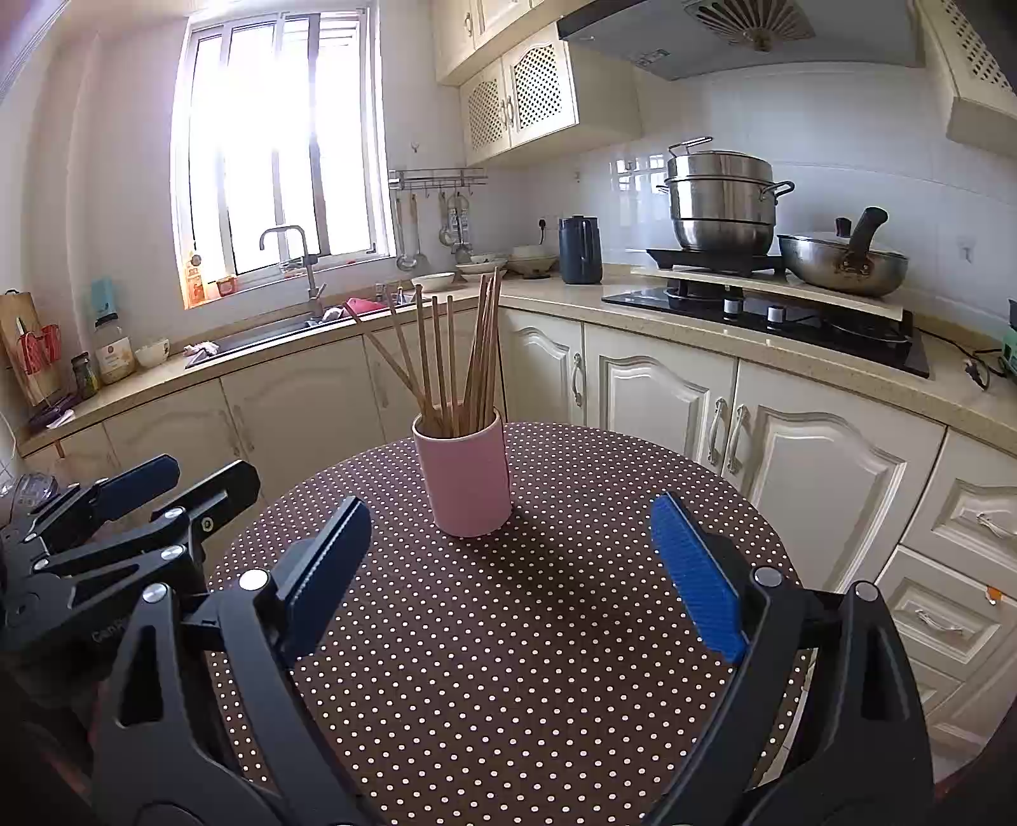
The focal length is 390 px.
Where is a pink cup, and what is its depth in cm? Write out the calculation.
Position in the image: (464, 471)
Edges: (424, 479), (507, 468)
Apparent span = sqrt((507 - 424)**2 + (479 - 468)**2) = 84 px
Actual span ~ 7.9 cm
Depth = focal length * actual span / apparent span = 390 * 7.9 / 84 = 36.7 cm
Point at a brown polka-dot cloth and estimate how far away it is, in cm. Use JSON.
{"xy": [527, 672], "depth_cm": 22.3}
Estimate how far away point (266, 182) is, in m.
1.274
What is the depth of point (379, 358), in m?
1.102
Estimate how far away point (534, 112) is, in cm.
117.3
